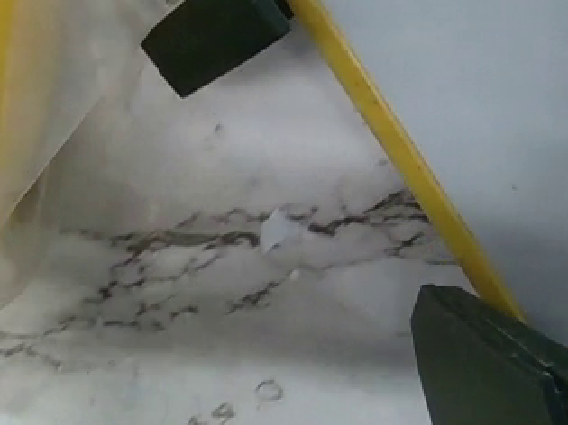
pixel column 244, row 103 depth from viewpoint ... 15.4 cm
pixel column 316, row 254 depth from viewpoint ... 16.3 cm
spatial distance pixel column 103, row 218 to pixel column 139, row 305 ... 2.1 cm
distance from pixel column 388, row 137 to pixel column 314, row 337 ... 4.6 cm
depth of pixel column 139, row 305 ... 16.9 cm
